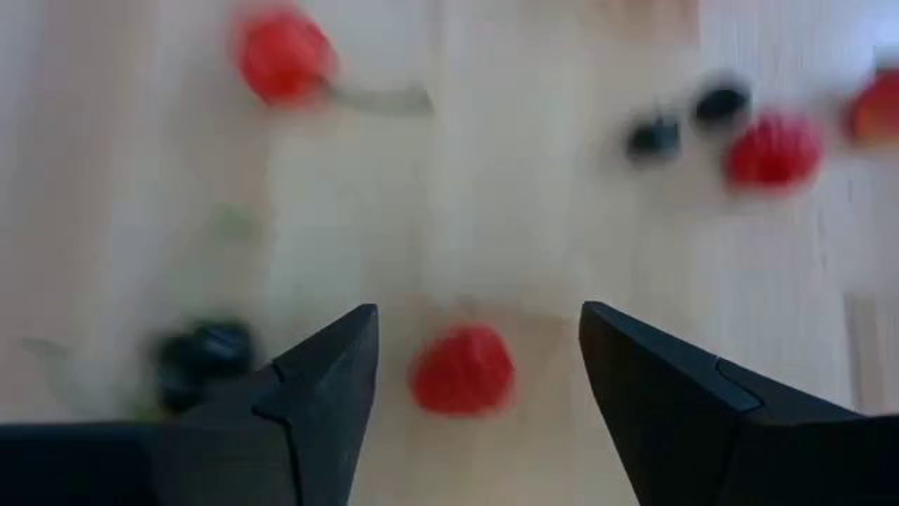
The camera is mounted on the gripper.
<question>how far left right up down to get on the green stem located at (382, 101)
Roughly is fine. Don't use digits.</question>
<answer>left: thirty-one millimetres and up: forty-nine millimetres</answer>
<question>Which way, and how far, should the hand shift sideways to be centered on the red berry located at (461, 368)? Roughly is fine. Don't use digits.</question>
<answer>left: seven millimetres</answer>
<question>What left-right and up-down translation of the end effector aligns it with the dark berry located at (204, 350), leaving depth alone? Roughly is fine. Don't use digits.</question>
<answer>left: sixty-eight millimetres and down: four millimetres</answer>
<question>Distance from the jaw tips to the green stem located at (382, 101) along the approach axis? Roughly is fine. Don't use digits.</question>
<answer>fifty-four millimetres</answer>
